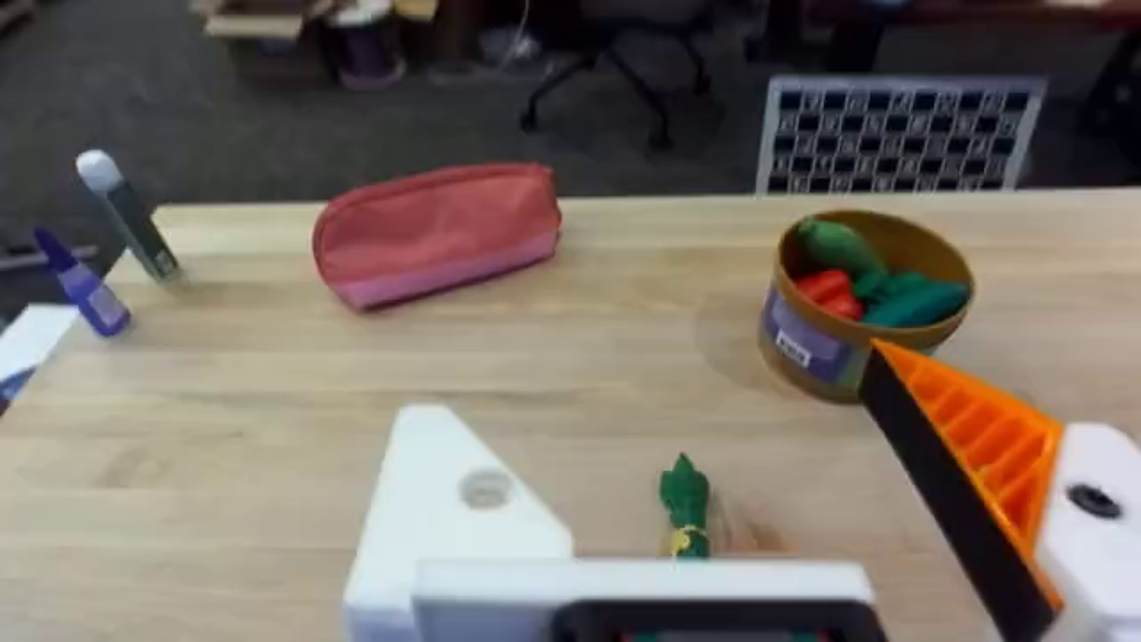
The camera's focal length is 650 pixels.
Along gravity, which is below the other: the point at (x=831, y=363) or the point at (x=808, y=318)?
point at (x=831, y=363)
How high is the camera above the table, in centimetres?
42
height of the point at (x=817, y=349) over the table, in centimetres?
6
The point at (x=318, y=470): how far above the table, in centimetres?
0
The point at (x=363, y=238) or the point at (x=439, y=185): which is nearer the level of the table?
point at (x=363, y=238)
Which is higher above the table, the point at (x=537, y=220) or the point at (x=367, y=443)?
point at (x=537, y=220)
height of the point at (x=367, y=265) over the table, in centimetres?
4
